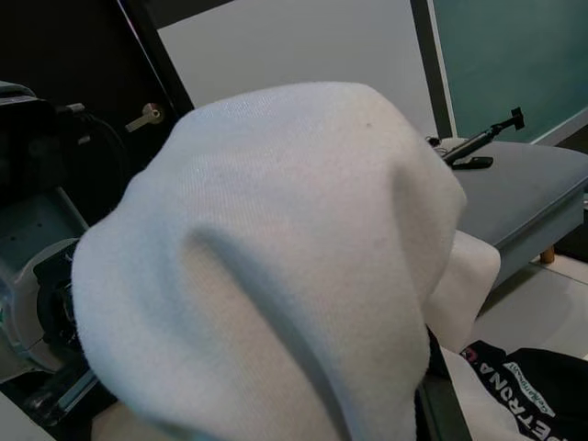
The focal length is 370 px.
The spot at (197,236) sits 6.3 cm from the camera.
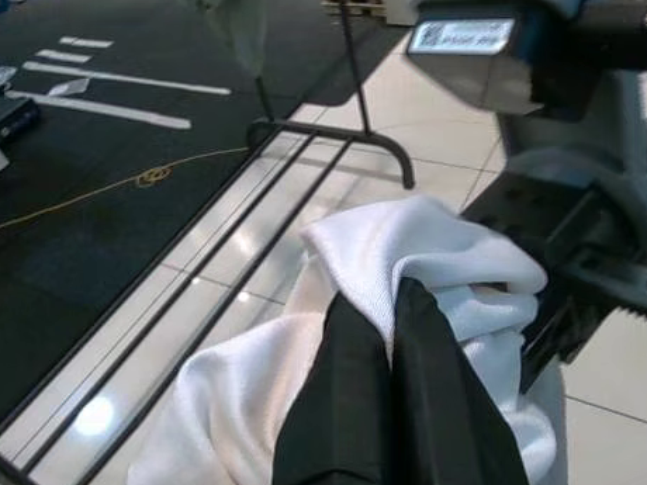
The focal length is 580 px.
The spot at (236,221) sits 131.1 cm from the camera.
